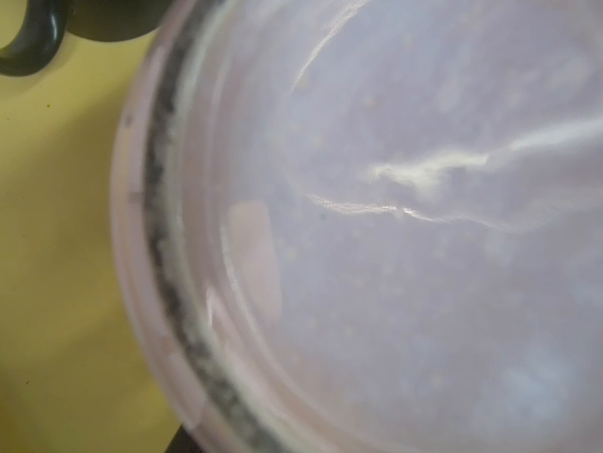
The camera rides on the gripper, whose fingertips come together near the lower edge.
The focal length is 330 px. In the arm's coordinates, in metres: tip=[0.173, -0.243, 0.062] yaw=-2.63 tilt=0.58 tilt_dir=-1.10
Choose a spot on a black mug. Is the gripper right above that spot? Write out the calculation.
Black mug: pixel (106, 2)
Spot straight below the gripper: (250, 377)
Gap right in the image ≈ -0.062 m
Gap up in the image ≈ 0.149 m
Image right, in the arm's axes = (cos(yaw), sin(yaw)) = (cos(-2.63), sin(-2.63)) = (-0.872, -0.490)
Image up, in the arm's axes = (-sin(yaw), cos(yaw)) = (0.490, -0.872)
Move = gap right × image right + gap up × image up = -0.062 × (-0.872, -0.490) + 0.149 × (0.490, -0.872) = (0.127, -0.100) m
Target = tip + move = (0.173, -0.243) + (0.127, -0.100) = (0.300, -0.343) m
Length of the move = √(0.127² + (-0.100)²) = 0.162 m
Lined up (within 0.02 m)? 0.162 ≥ 0.02, so no
